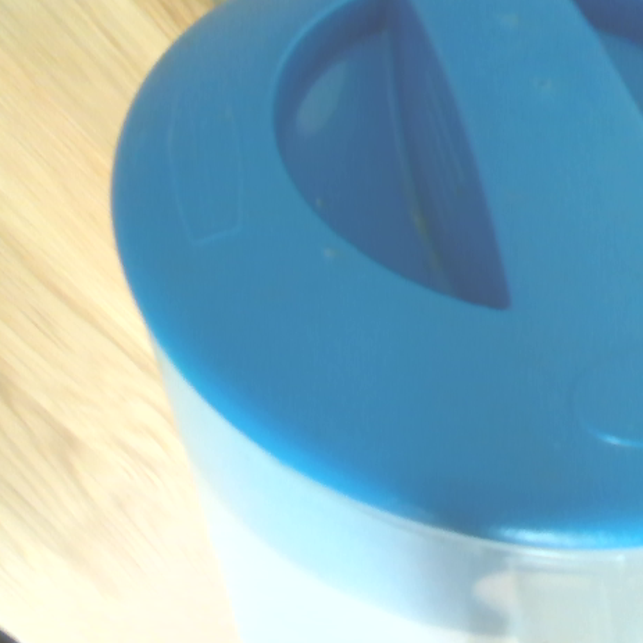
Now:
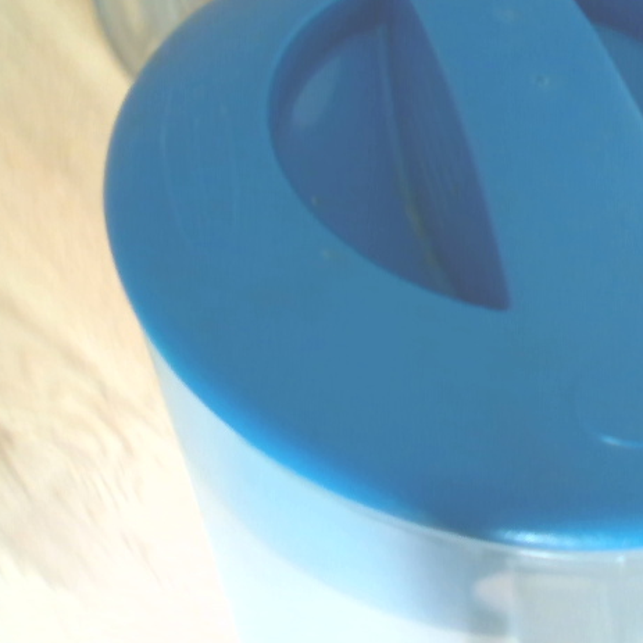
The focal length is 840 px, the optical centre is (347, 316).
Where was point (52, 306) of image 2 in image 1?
[123, 309]
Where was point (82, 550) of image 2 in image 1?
[141, 566]
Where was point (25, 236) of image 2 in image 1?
[101, 237]
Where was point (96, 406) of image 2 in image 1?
[162, 413]
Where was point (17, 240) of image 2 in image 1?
[92, 241]
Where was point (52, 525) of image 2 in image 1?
[112, 538]
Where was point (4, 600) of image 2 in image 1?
[60, 616]
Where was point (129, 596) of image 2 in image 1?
[187, 617]
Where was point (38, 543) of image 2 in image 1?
[97, 557]
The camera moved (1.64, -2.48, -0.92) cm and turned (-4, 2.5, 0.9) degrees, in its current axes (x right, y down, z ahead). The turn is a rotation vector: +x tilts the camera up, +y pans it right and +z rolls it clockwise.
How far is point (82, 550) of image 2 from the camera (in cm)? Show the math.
Same point in image 1: (141, 566)
Lens distortion: small
With the camera's turn undone = (141, 566) rotated by (4, -2.5, -0.9) degrees = (109, 509)
Parallax in y = 509 - 550 = -41 px
Pixels from centre = 509 - 316 = 193 px
Depth = (focal length · move down - pixels from centre · move ahead) / parallax = (840 · (-2.48) - 193 · (-0.92)) / (-41) = (-2083.2 - (-177.56)) / (-41) = -1905.64 / (-41) = 46.5 cm
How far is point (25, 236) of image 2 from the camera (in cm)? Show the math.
Same point in image 1: (101, 237)
Lens distortion: small
With the camera's turn undone = (101, 237) rotated by (4, -2.5, -0.9) degrees = (57, 180)
Parallax in y = 180 - 236 = -56 px
Pixels from centre = 180 - 316 = -136 px
Depth = (focal length · move down - pixels from centre · move ahead) / parallax = (840 · (-2.48) - (-136) · (-0.92)) / (-56) = (-2083.2 - 125.12) / (-56) = -2208.32 / (-56) = 39.4 cm
